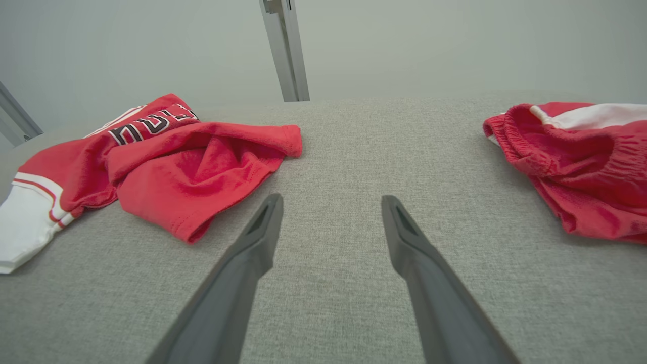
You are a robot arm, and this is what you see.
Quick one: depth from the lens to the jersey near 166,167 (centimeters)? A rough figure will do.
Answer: approx. 21 cm
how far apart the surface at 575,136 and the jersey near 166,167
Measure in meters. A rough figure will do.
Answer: approx. 0.31 m
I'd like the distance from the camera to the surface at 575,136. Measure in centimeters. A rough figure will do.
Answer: approx. 17 cm
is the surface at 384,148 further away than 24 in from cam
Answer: nope
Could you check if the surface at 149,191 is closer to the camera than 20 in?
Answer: yep
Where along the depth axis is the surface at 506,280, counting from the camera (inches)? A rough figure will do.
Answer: approx. 6 in
